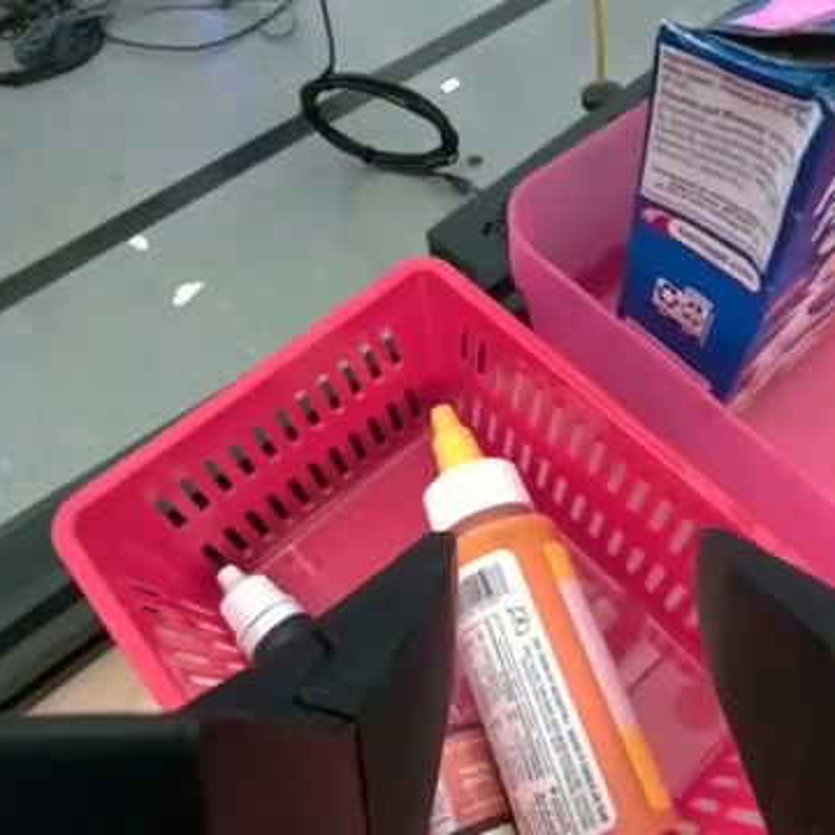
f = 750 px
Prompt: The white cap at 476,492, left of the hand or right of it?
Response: Left.

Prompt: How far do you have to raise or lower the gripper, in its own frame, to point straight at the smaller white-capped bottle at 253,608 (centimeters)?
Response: Down by 5.5 centimeters.

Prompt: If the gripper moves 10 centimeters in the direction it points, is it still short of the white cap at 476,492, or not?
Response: No.

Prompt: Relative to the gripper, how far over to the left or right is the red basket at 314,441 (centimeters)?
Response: Left by 6.2 centimeters.

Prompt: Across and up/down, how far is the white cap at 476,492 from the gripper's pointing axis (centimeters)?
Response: Left by 1.7 centimeters; down by 2.6 centimeters.

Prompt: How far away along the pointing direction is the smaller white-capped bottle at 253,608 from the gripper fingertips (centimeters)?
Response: 6.8 centimeters.

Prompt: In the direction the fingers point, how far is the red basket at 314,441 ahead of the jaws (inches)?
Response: 3.7 inches.

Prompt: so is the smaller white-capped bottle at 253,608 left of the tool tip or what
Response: Yes.

